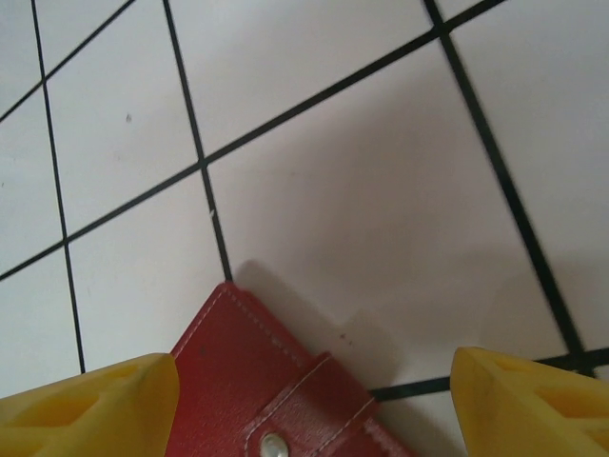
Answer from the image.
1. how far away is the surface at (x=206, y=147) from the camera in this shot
It's roughly 0.156 metres from the lens.
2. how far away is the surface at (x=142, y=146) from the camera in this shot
It's roughly 0.174 metres from the lens.
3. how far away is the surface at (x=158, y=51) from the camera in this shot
It's roughly 0.174 metres from the lens.
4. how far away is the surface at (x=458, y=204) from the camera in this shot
It's roughly 0.109 metres from the lens.
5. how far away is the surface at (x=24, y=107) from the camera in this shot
It's roughly 0.227 metres from the lens.
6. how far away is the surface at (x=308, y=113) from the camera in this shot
It's roughly 0.134 metres from the lens.
